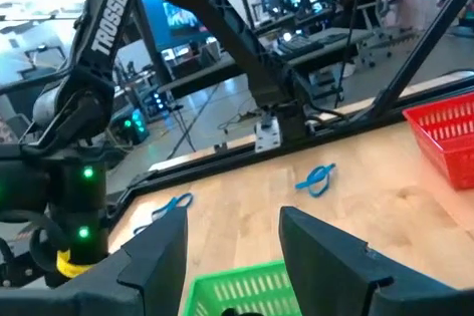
Depth of the green basket at <234, 292> from the viewer (centimetres)? A rough figure will do. Write numbers in words.
=> twenty-nine centimetres
